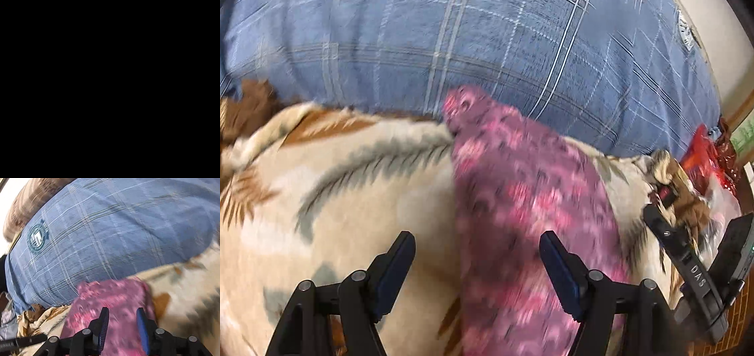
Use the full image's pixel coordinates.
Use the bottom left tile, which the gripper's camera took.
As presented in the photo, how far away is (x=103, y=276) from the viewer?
0.346 m

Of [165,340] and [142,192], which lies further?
[142,192]

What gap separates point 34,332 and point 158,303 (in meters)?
0.521

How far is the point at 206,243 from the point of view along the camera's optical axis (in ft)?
0.807

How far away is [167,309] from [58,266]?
1.181 ft

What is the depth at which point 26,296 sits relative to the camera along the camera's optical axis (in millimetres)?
460

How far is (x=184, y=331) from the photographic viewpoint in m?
0.121

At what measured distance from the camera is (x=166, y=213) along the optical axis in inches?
10.01

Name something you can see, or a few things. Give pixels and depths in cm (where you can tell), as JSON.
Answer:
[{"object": "blanket", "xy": [201, 302], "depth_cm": 14.2}, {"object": "garment", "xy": [119, 302]}]

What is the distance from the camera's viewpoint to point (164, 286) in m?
0.237

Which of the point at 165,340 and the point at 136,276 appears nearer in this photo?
the point at 165,340

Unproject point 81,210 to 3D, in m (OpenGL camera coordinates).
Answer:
(-0.092, 0.179, -0.315)

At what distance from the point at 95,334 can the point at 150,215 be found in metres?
0.298

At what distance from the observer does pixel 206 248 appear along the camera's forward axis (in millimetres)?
252

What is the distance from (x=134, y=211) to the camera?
0.276 m

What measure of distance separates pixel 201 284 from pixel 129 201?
0.901 feet

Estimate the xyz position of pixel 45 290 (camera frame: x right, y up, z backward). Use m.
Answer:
(-0.277, -0.090, -0.413)

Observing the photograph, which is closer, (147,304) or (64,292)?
(147,304)
